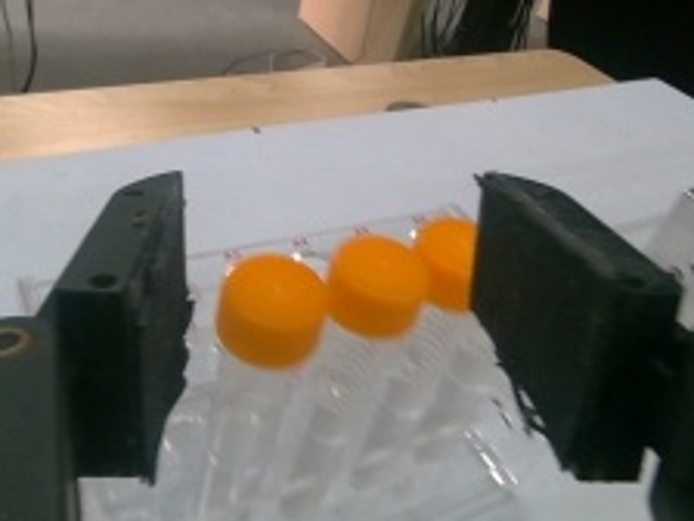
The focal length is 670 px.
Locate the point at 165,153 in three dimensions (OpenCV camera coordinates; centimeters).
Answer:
(-10.0, -5.9, 35.8)

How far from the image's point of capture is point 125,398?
0.243ft

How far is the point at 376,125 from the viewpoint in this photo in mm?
435

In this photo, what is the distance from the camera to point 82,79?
66.38 inches

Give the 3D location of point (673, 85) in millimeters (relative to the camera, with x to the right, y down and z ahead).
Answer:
(578, -315, 1259)

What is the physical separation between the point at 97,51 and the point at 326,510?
6.229ft

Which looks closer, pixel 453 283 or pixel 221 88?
pixel 453 283

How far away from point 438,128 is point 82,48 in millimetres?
1674

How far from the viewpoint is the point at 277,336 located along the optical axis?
124 millimetres

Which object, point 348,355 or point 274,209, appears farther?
point 274,209

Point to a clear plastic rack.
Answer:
(305, 497)

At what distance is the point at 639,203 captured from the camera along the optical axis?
437 millimetres

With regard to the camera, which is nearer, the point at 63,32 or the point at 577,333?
the point at 577,333

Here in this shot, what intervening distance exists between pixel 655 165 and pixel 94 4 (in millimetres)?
2048

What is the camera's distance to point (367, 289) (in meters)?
0.135

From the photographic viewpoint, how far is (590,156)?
0.470m

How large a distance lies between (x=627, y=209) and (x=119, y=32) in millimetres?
1878

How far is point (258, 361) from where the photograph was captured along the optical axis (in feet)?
0.416
